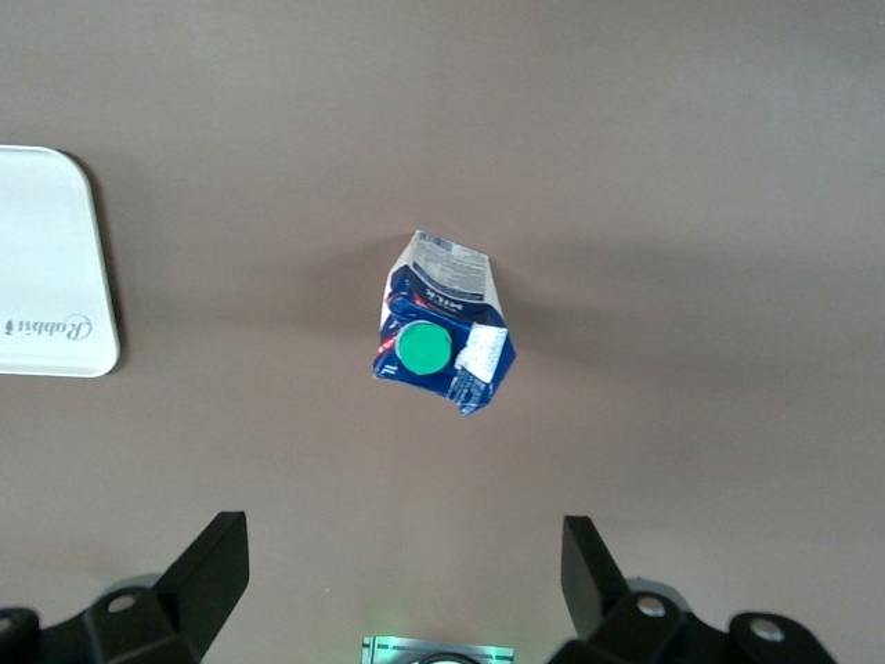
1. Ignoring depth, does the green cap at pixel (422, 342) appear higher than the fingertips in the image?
Yes
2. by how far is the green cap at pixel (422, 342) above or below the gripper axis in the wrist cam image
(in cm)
3.6 centimetres up
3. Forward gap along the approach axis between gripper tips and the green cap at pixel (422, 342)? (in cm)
About 16.6 centimetres
